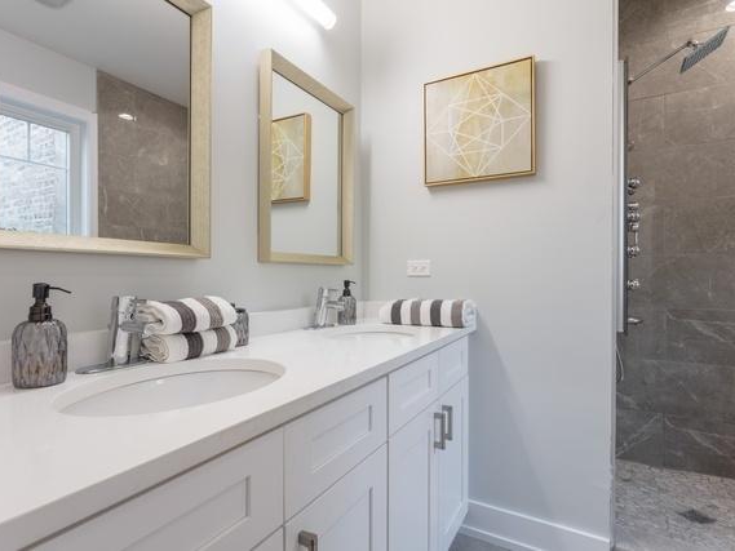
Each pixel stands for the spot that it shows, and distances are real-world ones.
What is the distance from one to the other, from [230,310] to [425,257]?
3.16ft

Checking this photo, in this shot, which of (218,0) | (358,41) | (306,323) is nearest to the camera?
(218,0)

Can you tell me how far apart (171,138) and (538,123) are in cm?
128

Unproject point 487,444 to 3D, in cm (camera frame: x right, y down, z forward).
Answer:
(48, 68, 167)

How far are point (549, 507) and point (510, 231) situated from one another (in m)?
1.05

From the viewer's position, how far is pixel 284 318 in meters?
1.46

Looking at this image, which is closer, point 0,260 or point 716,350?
point 0,260

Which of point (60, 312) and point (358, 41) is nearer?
point (60, 312)

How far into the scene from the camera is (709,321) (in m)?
2.08

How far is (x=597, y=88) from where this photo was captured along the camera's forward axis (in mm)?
1484

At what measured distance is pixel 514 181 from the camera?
1621 mm

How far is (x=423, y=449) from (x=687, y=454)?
1.80 meters

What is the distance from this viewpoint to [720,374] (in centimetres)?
206

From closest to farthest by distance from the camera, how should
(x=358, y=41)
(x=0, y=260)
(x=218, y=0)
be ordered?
(x=0, y=260) < (x=218, y=0) < (x=358, y=41)

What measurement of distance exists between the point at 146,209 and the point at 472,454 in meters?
1.48

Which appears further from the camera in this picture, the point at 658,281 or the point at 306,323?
the point at 658,281

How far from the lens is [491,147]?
64.4 inches

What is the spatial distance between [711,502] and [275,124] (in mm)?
2428

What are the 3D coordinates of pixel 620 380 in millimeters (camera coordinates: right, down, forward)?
(1352, 559, 2225)

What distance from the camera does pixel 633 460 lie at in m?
2.23

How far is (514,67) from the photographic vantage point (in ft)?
5.21

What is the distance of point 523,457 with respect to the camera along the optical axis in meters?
1.60

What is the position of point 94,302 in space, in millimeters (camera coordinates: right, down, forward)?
(-606, 60, 920)
